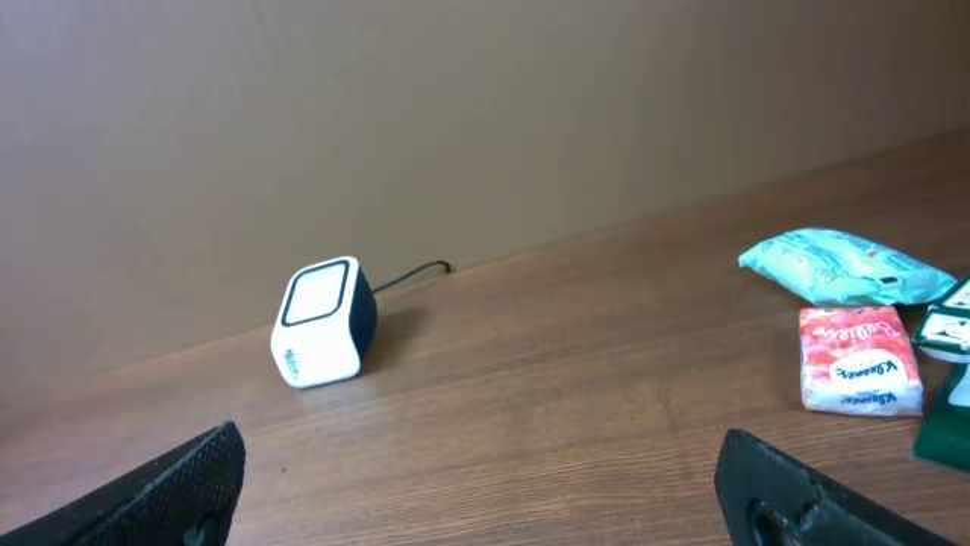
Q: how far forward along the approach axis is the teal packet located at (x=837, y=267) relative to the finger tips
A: 25.7 centimeters in the pointing direction.
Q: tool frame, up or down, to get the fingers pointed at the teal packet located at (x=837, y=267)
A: Go down.
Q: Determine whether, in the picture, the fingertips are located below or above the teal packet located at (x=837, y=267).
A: In the picture, the fingertips are below the teal packet located at (x=837, y=267).
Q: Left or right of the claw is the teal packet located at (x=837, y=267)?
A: Confirmed: right.
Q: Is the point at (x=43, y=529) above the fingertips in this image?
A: No.
